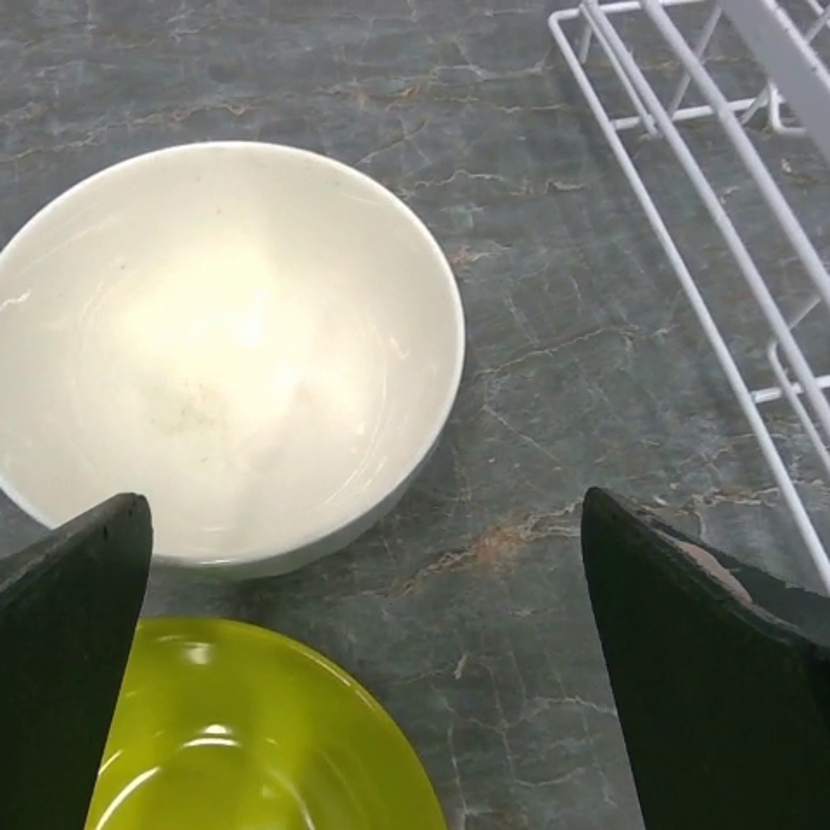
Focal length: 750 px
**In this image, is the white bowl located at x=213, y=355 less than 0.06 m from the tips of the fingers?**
no

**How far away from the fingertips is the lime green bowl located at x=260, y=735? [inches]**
roughly 2.9 in

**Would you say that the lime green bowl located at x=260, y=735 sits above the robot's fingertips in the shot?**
no

